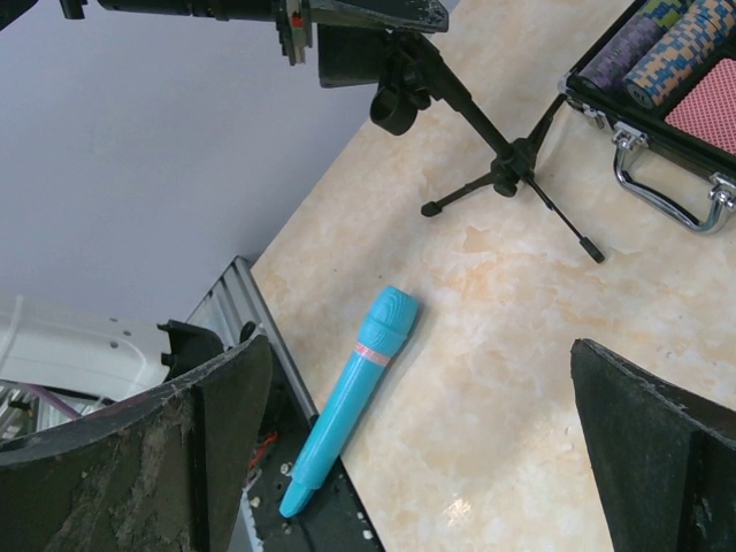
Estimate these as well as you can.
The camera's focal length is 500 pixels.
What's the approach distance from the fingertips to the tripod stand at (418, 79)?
9.7 inches
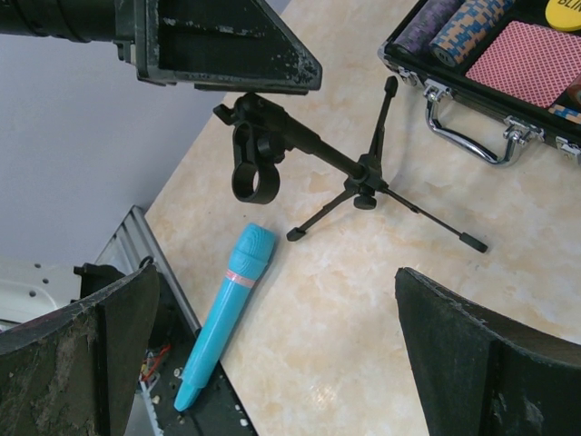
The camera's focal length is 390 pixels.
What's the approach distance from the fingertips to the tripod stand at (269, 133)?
5.2 inches
